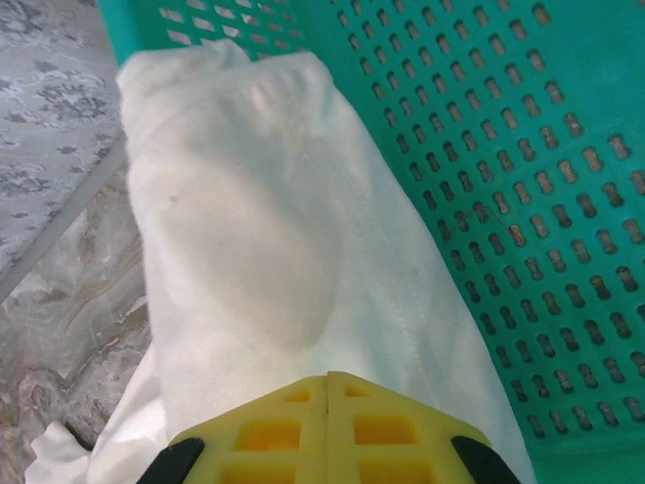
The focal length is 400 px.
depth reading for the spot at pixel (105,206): 13.5 inches.
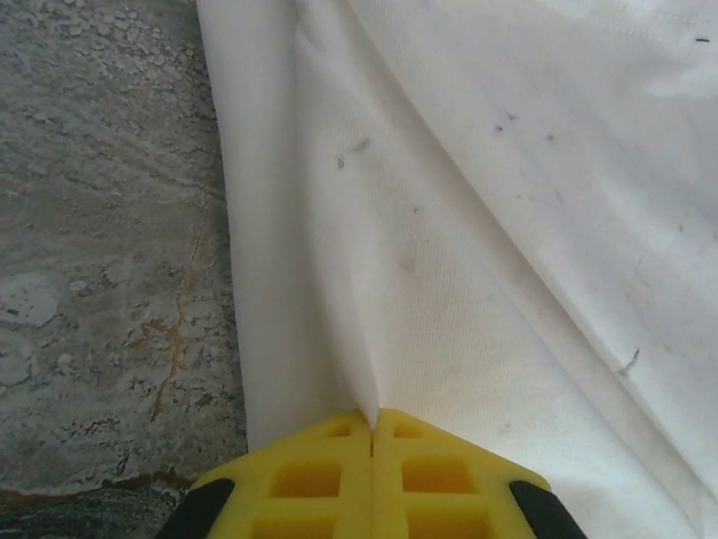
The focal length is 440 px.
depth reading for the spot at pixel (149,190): 3.7 inches.
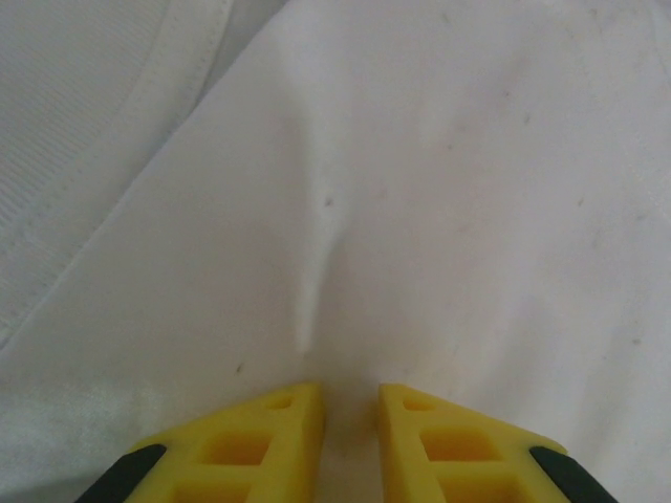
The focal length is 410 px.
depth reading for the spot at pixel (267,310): 3.5 inches.
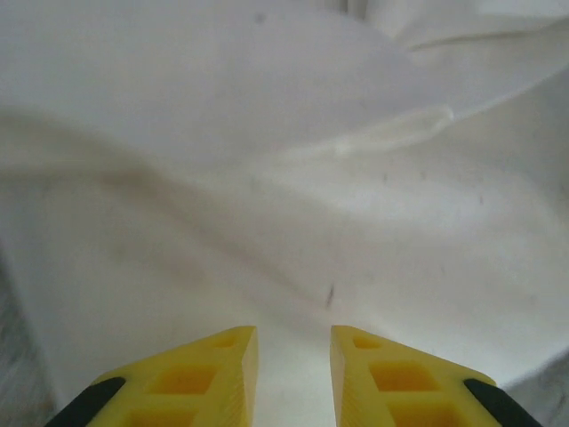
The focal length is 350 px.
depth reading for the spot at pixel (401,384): 2.8 inches.
